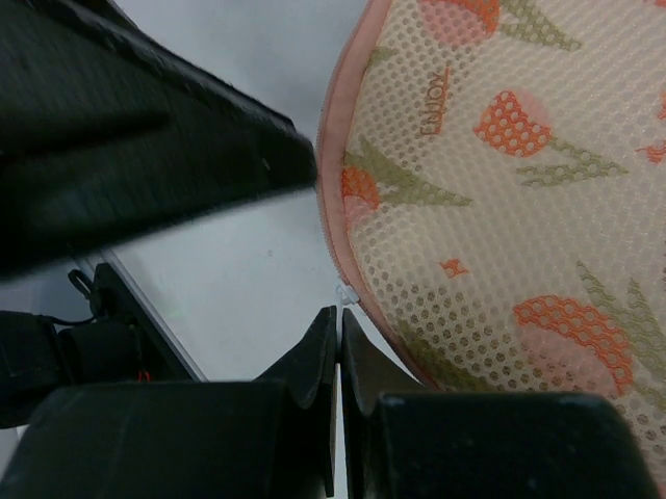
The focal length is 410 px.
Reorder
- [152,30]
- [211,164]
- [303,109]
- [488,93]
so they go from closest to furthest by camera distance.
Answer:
[211,164], [488,93], [303,109], [152,30]

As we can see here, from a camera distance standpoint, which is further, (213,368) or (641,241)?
(213,368)

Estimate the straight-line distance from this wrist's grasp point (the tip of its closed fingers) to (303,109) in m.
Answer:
0.152

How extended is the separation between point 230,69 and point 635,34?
252mm

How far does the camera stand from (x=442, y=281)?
11.5cm

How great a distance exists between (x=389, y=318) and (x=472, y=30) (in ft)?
0.298

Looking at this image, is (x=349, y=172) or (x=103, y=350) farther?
(x=103, y=350)

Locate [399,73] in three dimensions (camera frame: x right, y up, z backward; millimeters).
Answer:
(19, 59, -132)

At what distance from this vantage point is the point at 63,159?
0.085 meters

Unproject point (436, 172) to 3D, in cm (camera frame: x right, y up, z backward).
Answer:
(2.8, 2.5, -12.1)

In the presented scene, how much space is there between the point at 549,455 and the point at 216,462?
2.5 centimetres

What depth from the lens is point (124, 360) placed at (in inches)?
14.91

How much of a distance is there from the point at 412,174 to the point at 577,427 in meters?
0.100

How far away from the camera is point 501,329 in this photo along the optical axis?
0.353 feet

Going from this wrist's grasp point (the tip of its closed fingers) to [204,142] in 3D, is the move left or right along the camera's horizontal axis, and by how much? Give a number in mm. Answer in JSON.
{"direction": "left", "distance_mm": 29}

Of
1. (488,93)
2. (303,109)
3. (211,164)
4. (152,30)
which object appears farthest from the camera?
(152,30)

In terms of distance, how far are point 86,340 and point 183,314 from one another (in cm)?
8.9

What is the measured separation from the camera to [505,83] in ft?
0.385

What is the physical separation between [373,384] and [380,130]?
84mm

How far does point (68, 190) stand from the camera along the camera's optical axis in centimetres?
8.7

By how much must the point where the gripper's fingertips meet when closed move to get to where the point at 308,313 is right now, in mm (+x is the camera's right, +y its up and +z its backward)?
(-20, -20, -122)

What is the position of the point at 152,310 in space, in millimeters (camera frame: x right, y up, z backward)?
(-187, -54, -403)

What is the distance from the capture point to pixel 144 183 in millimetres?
91

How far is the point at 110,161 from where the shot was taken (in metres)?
0.087

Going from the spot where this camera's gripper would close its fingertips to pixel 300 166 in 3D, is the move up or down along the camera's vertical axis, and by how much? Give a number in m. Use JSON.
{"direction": "up", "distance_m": 0.040}

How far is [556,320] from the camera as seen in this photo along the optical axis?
0.103 meters
